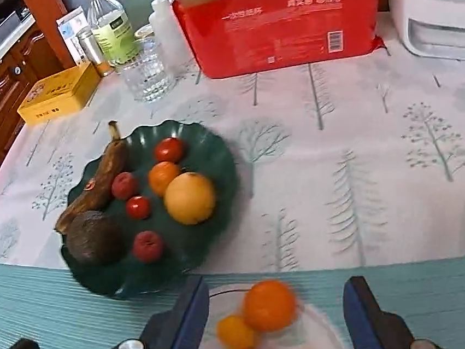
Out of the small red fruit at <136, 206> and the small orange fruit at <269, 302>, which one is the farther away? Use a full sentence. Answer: Of the small red fruit at <136, 206> and the small orange fruit at <269, 302>, the camera is farther from the small red fruit.
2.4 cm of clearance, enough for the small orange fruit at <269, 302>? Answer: No.
